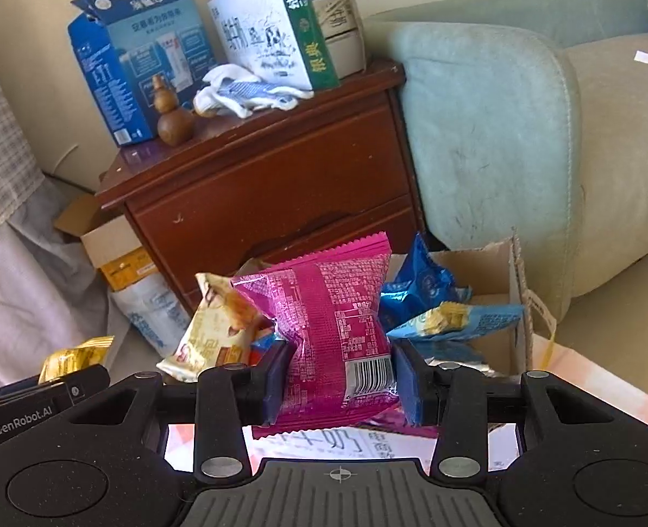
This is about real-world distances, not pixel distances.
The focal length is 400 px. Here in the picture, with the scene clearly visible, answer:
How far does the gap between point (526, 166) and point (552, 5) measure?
2.948 feet

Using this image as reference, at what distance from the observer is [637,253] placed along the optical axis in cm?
50.0

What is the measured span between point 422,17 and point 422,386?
3.274ft

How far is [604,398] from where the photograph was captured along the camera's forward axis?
0.254 m

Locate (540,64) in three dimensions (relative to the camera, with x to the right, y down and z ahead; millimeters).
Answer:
(200, -185, 306)

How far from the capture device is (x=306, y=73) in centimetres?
52.5

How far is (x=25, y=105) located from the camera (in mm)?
724

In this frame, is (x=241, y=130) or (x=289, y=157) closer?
(x=241, y=130)

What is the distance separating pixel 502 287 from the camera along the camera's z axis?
1.220 feet

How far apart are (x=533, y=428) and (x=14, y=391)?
193 millimetres

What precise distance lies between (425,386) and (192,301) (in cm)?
62.0

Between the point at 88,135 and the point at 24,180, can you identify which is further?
the point at 88,135

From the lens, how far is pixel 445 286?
0.332 meters

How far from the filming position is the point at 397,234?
720 mm

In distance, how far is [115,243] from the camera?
2.243 ft

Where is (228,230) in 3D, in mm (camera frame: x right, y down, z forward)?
(-148, -51, 615)

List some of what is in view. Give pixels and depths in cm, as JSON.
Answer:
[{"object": "box", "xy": [518, 267], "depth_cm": 28.9}, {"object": "magenta snack packet", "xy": [328, 327], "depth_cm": 12.7}, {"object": "pale green sofa", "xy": [559, 137], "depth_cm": 33.2}]
